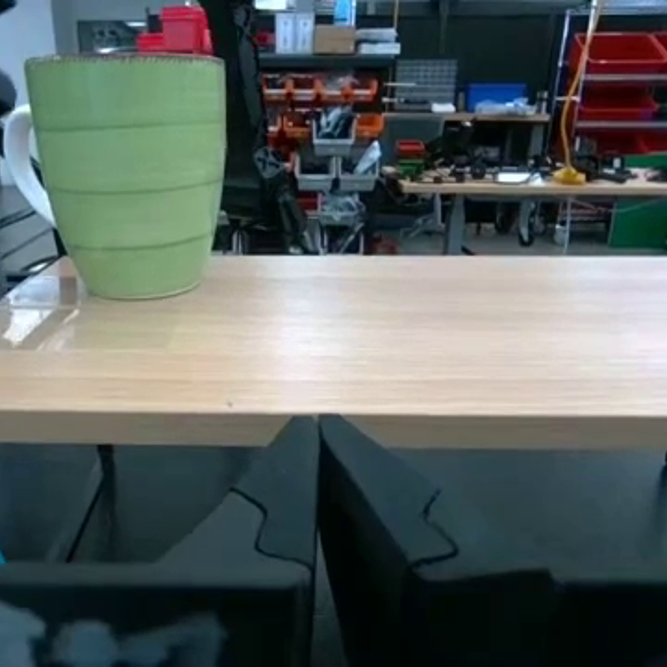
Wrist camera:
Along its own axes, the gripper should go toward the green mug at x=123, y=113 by 0.064m to the left and 0.055m up.
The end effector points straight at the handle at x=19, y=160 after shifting 0.133m to the left and 0.032m up.
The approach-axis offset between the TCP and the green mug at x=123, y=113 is 0.166m.
